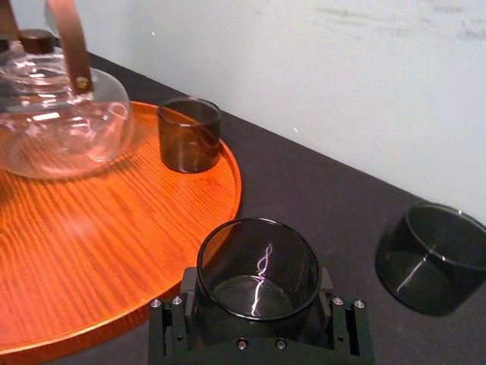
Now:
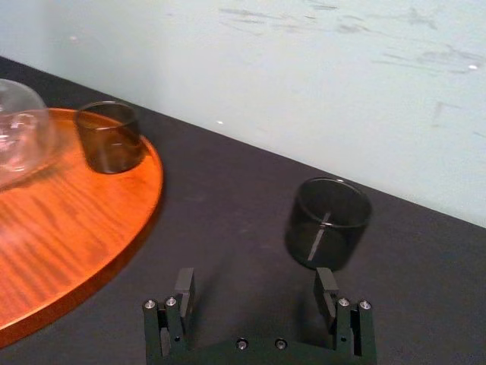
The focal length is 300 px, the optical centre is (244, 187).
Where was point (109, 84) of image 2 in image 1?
[182, 82]
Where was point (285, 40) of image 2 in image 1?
[387, 45]
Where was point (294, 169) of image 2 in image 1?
[377, 188]
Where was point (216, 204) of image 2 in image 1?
[296, 217]
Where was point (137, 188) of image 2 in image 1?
[213, 192]
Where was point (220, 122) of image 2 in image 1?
[295, 130]
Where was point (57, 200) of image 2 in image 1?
[133, 195]
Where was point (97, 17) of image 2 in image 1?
[181, 15]
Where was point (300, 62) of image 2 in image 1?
[402, 70]
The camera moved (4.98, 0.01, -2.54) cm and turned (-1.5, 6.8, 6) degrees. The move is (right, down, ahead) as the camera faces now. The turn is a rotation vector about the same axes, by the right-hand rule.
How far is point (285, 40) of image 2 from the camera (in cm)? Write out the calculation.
Match in image 1: (387, 45)
Lens distortion: small
Corrected for the turn = (387, 45) rotated by (1.5, -6.8, -6) degrees = (332, 30)
Disparity in x = 332 - 285 = 47 px
Pixels from centre = 332 - 244 = 88 px
Depth = (focal length · move right - pixels from centre · move ahead) / disparity = (300 · 4.98 - 88 · (-2.54)) / 47 = (1494 - (-223.52)) / 47 = 1717.52 / 47 = 36.5 cm
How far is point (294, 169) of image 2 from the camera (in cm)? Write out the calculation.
Match in image 1: (377, 188)
Lens distortion: small
Corrected for the turn = (377, 188) rotated by (1.5, -6.8, -6) degrees = (336, 169)
Disparity in x = 336 - 294 = 42 px
Pixels from centre = 336 - 244 = 92 px
Depth = (focal length · move right - pixels from centre · move ahead) / disparity = (300 · 4.98 - 92 · (-2.54)) / 42 = (1494 - (-233.68)) / 42 = 1727.68 / 42 = 41.1 cm
